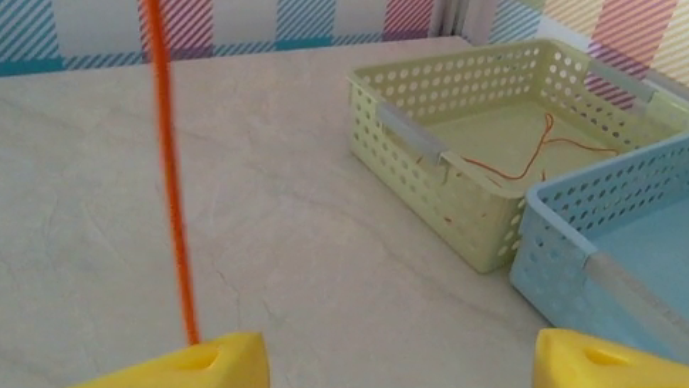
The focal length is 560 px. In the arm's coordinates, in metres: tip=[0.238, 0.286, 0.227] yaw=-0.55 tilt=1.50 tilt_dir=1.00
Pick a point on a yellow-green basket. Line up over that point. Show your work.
Yellow-green basket: pixel (426, 141)
Spot straight below the gripper: below the image
Error right in the image ≈ 0.045 m
Error up in the image ≈ 0.296 m
Image right, in the arm's axes = (cos(yaw), sin(yaw)) = (cos(-0.55), sin(-0.55)) = (0.853, -0.523)
Image up, in the arm's axes = (-sin(yaw), cos(yaw)) = (0.523, 0.853)
Move = error right × image right + error up × image up = 0.045 × (0.853, -0.523) + 0.296 × (0.523, 0.853) = (0.193, 0.229) m
New position = tip + move = (0.238, 0.286) + (0.193, 0.229) = (0.431, 0.515) m
Distance to move = √(0.193² + 0.229²) = 0.299 m
Lined up to begin with (within 0.02 m)? 0.299 ≥ 0.02, so no
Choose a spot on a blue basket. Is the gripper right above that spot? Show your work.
Blue basket: pixel (611, 277)
Spot straight below the gripper: below the image
Error right in the image ≈ 0.146 m
Error up in the image ≈ 0.174 m
Image right, in the arm's axes = (cos(yaw), sin(yaw)) = (cos(-0.55), sin(-0.55)) = (0.853, -0.523)
Image up, in the arm's axes = (-sin(yaw), cos(yaw)) = (0.523, 0.853)
Move = error right × image right + error up × image up = 0.146 × (0.853, -0.523) + 0.174 × (0.523, 0.853) = (0.216, 0.072) m
New position = tip + move = (0.238, 0.286) + (0.216, 0.072) = (0.454, 0.358) m
Distance to move = √(0.216² + 0.072²) = 0.228 m
Lined up (within 0.02 m)? 0.228 ≥ 0.02, so no
